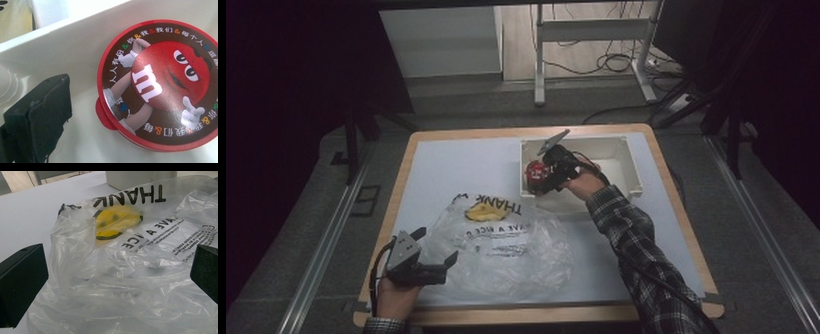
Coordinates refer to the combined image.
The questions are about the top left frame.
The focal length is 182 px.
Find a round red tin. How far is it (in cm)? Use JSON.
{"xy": [167, 85], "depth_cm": 7.9}
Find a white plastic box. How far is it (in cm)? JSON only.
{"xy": [58, 31], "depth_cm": 8.8}
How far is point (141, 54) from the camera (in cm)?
8.5
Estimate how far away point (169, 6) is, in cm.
11.5
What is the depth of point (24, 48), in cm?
8.6
